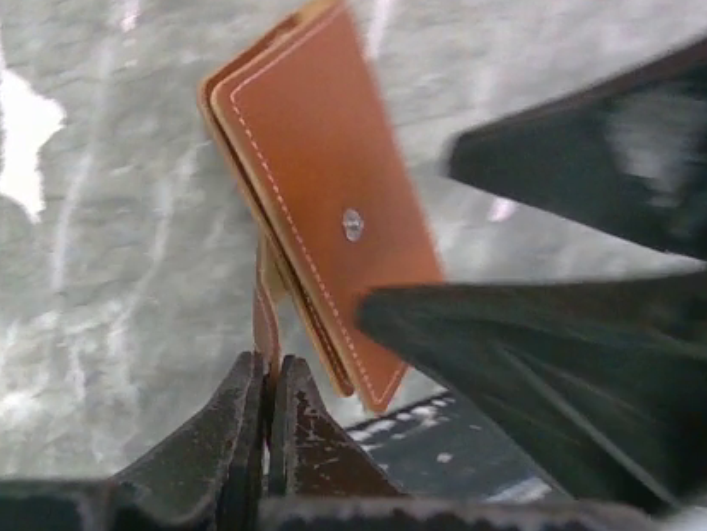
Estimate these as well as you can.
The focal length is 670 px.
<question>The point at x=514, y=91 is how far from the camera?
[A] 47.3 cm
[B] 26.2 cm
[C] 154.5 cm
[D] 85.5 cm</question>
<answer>B</answer>
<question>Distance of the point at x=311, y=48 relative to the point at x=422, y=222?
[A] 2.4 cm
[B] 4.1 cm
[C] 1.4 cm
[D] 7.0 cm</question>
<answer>D</answer>
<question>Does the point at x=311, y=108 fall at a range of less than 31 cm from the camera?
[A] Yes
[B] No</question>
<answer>A</answer>
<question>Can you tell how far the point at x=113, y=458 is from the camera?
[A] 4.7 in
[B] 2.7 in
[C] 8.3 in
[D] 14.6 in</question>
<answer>C</answer>
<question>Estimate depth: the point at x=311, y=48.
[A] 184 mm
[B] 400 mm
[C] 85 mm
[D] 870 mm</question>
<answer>A</answer>
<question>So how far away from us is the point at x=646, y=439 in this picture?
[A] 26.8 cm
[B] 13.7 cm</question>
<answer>B</answer>
